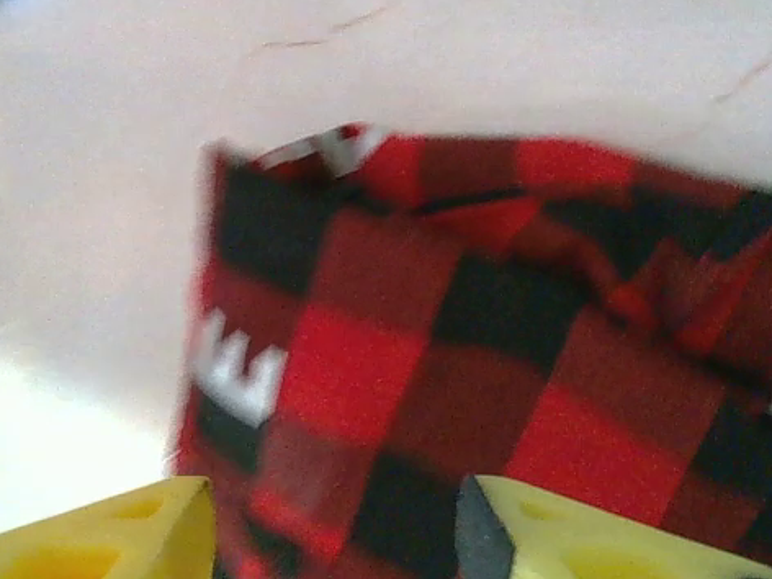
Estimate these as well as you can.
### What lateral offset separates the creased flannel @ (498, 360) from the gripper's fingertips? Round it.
2 in to the right to line up with the creased flannel @ (498, 360).

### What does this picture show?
It shows a creased red and black checked cloth with white letters on it, lying on a pale surface in front of my yellow gripper fingers.

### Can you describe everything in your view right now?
A piece of red and black checked cloth with white lettering lies rumpled on a pale surface marked with a few thin brownish lines. The two yellow fingers of my gripper show at the bottom left and bottom right. The picture is rather blurry, and the surface is very bright at the left.

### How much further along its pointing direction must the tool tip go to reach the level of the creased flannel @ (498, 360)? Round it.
3 in from the fingertips.

